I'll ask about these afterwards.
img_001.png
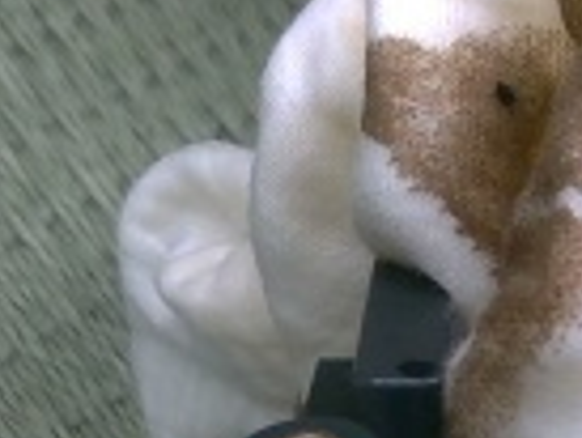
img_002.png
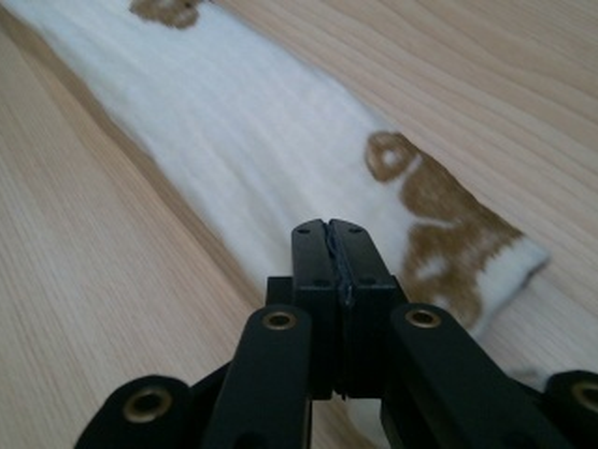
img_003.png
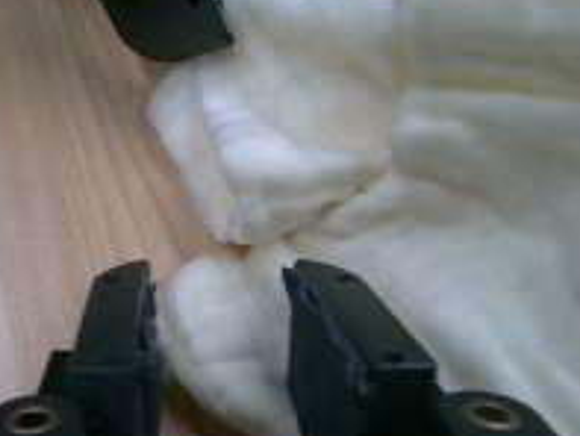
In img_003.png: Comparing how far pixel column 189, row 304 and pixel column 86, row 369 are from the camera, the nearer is pixel column 86, row 369.
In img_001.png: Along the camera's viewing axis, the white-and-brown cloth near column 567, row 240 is 3.0 in out.
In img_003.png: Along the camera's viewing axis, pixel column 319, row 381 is 3.2 in out.
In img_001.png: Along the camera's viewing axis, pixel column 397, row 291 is 3.8 in out.
